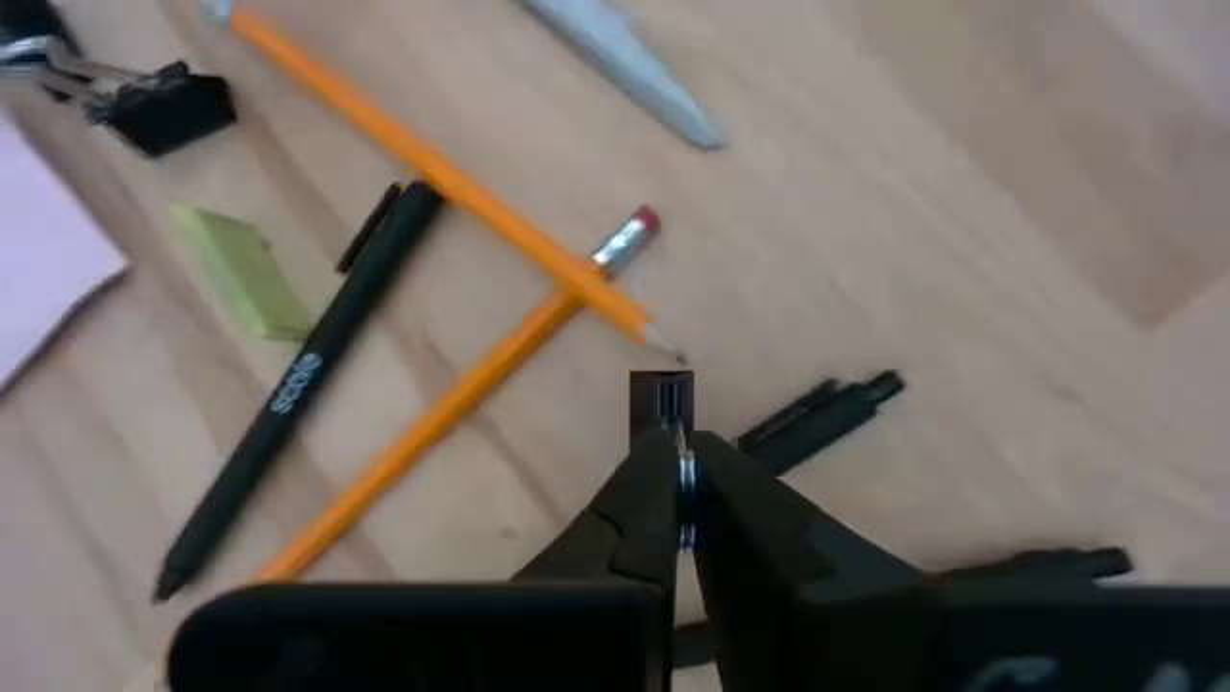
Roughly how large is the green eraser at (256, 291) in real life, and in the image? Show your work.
Physical size ~ 4.3 cm
Edge pixels: (207, 211), (285, 339)
Apparent size = sqrt((285 - 207)**2 + (339 - 211)**2) = 150 px
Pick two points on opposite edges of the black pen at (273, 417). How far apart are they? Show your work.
Physical size ~ 13.8 cm
Edge pixels: (157, 600), (423, 184)
Apparent size = sqrt((423 - 157)**2 + (600 - 184)**2) = 494 px
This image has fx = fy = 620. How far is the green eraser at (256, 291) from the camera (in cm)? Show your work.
Depth = focal length * physical size / apparent size = 620 * 4.3 / 150 = 17.8 cm
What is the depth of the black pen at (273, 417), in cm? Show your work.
Depth = focal length * physical size / apparent size = 620 * 13.8 / 494 = 17.3 cm
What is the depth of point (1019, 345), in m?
0.152
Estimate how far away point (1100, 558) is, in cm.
14.2
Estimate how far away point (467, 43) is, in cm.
17.8
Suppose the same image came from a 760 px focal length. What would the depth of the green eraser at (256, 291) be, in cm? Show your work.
Depth = focal length * physical size / apparent size = 760 * 4.3 / 150 = 21.8 cm
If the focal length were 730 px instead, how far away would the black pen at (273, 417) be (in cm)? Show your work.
Depth = focal length * physical size / apparent size = 730 * 13.8 / 494 = 20.4 cm
